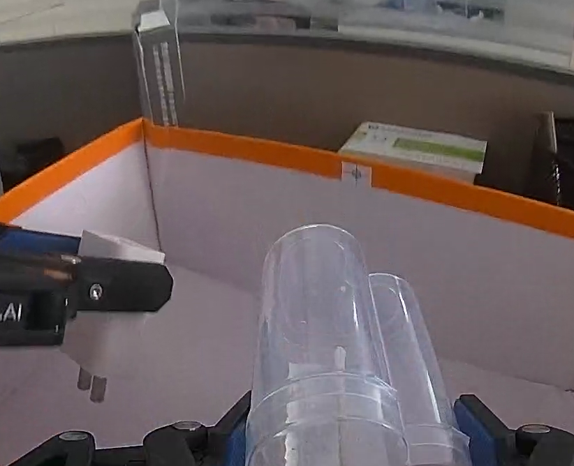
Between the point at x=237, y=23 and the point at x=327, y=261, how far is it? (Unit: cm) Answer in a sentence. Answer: The segment joining the point at x=327, y=261 and the point at x=237, y=23 has a length of 29.7 cm.
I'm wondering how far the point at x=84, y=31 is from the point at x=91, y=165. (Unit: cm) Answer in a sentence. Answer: The point at x=91, y=165 and the point at x=84, y=31 sit about 24.5 cm from each other.
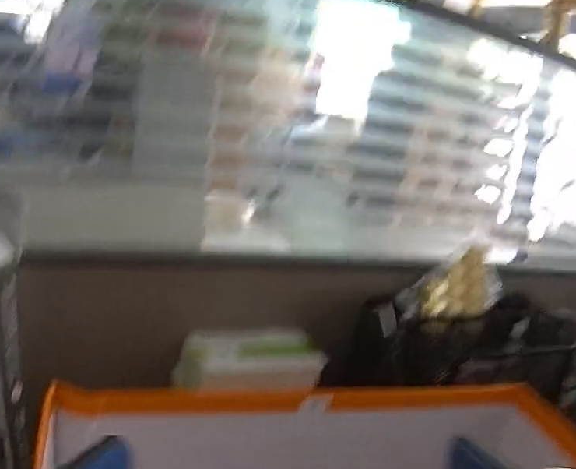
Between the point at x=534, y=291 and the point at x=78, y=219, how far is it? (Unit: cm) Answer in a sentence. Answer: The segment joining the point at x=78, y=219 and the point at x=534, y=291 has a length of 43.6 cm.
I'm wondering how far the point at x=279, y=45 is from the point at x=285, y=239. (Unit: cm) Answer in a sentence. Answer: The point at x=285, y=239 and the point at x=279, y=45 sit about 14.5 cm from each other.
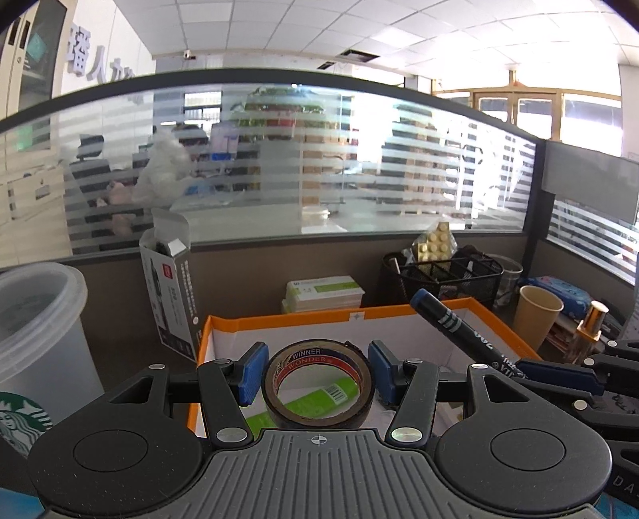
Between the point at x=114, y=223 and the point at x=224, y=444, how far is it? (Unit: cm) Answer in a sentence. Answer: The segment joining the point at x=224, y=444 and the point at x=114, y=223 has a length of 35.9 cm.
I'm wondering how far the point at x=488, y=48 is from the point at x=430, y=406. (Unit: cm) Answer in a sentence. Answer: The point at x=430, y=406 and the point at x=488, y=48 sit about 431.6 cm from each other.
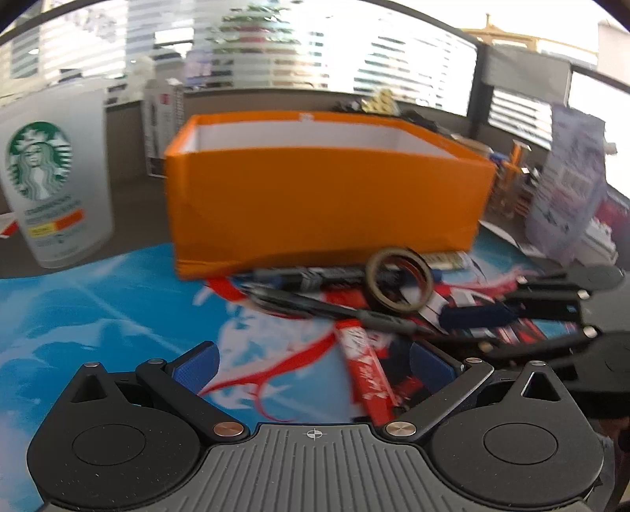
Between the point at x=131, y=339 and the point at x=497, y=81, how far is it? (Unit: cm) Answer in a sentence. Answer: The segment joining the point at x=497, y=81 and the point at x=131, y=339 has a length of 82.5 cm.
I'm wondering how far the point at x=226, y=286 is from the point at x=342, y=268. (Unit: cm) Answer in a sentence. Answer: The point at x=342, y=268 and the point at x=226, y=286 sit about 9.1 cm from each other.
